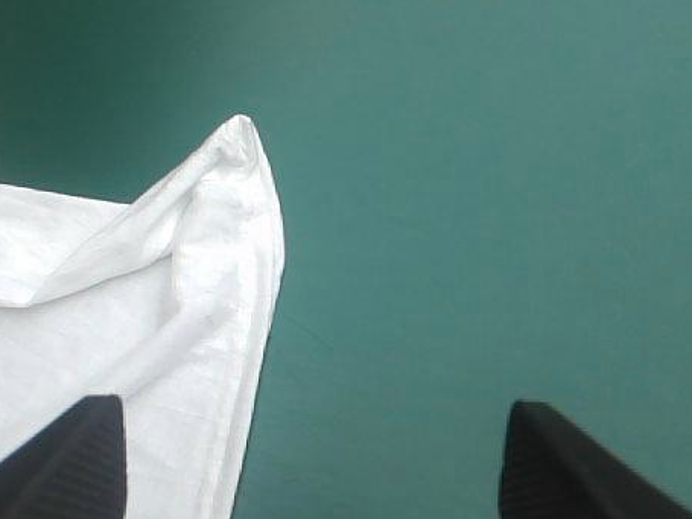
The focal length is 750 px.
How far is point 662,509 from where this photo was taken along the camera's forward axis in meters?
0.090

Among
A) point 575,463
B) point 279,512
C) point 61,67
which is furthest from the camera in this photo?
point 61,67

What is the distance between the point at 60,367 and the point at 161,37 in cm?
22.8

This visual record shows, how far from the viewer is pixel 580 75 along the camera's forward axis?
1.654 ft

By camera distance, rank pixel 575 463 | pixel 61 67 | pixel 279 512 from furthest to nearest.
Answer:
pixel 61 67
pixel 279 512
pixel 575 463

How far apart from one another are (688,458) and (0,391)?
365 mm

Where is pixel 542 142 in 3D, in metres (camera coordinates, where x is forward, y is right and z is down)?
(0.482, 0.123, -0.074)

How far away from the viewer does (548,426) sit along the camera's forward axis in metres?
0.109

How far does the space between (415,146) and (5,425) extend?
28.5 cm

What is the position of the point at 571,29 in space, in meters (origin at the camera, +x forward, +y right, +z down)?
(0.519, 0.152, -0.155)

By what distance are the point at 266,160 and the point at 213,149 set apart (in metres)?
0.033

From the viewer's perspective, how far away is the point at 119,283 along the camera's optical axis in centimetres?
41.7

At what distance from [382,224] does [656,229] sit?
6.47 inches

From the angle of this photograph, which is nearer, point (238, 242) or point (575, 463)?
point (575, 463)

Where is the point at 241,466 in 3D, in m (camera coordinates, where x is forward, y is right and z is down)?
(0.388, -0.054, 0.107)

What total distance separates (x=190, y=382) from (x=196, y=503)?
0.061 metres

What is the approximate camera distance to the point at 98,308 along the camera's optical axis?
410mm

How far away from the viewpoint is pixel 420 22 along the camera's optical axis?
20.16 inches

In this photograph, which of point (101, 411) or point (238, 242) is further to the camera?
point (238, 242)

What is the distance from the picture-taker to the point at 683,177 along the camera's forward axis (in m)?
0.479

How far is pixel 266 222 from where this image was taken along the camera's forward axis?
441 mm

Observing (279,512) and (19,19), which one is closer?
(279,512)

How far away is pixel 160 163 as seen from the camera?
0.455 metres
